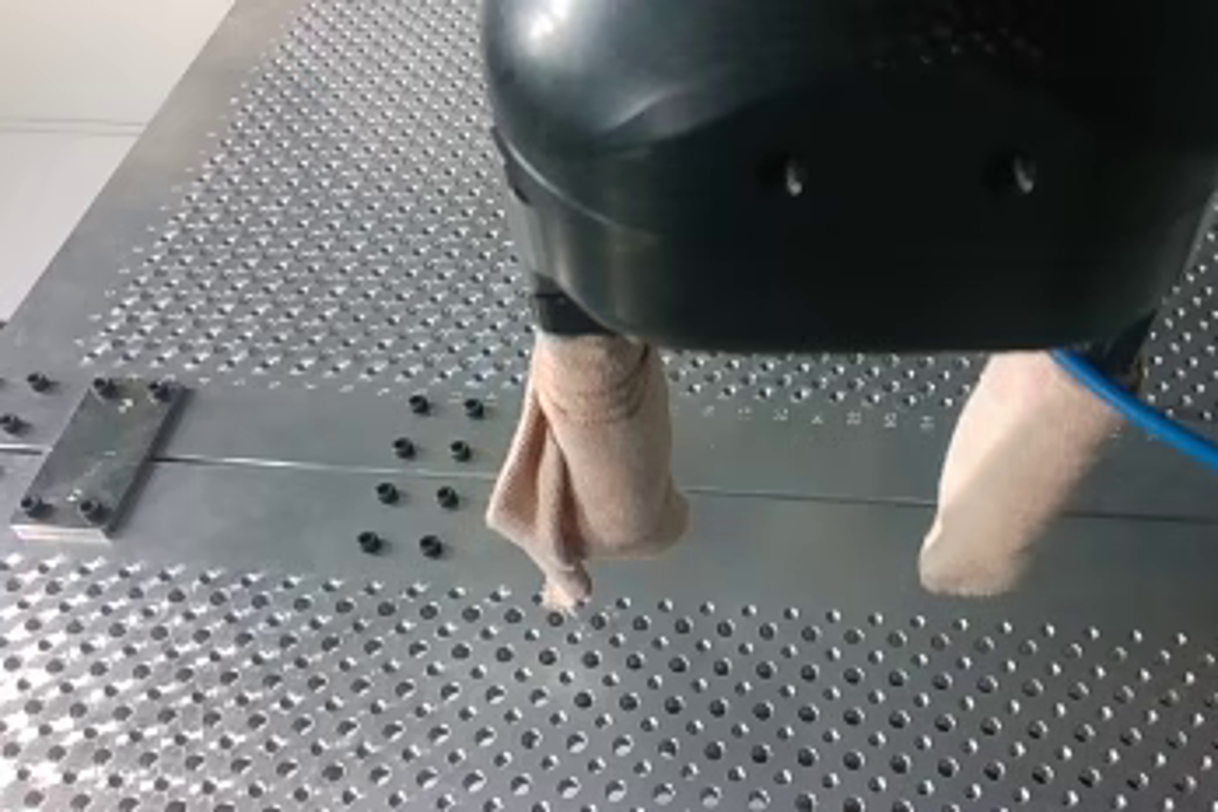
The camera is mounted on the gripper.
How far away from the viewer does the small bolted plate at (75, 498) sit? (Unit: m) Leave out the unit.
0.532

